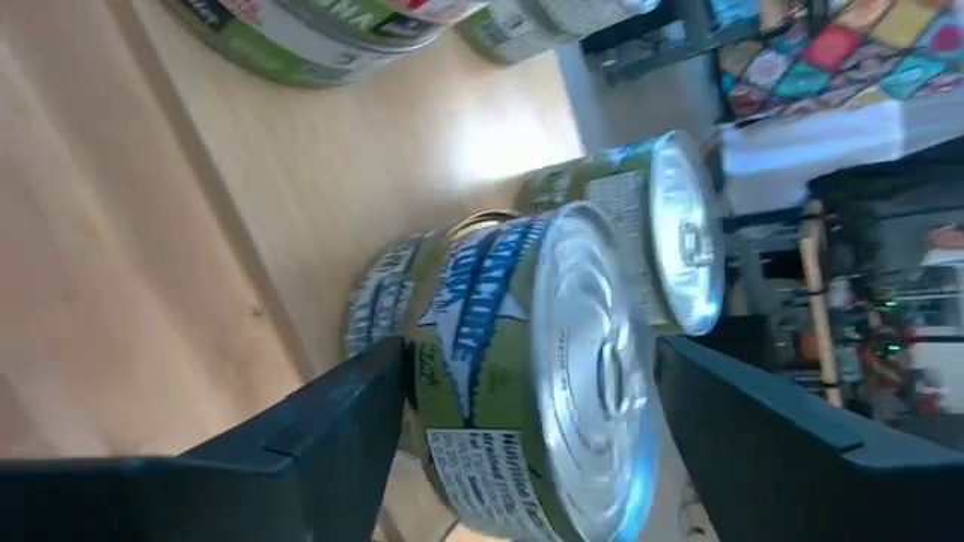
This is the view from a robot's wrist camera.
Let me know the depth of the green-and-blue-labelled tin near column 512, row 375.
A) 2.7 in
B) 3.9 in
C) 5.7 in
B) 3.9 in
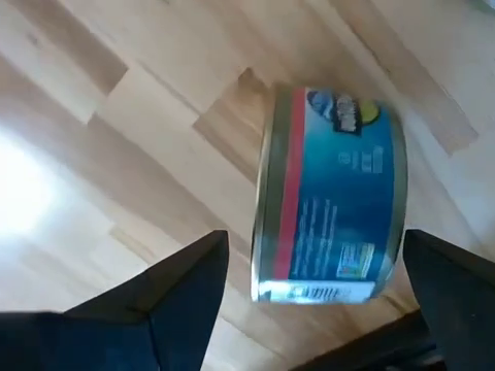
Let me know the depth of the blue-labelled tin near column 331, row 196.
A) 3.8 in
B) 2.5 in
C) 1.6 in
A) 3.8 in
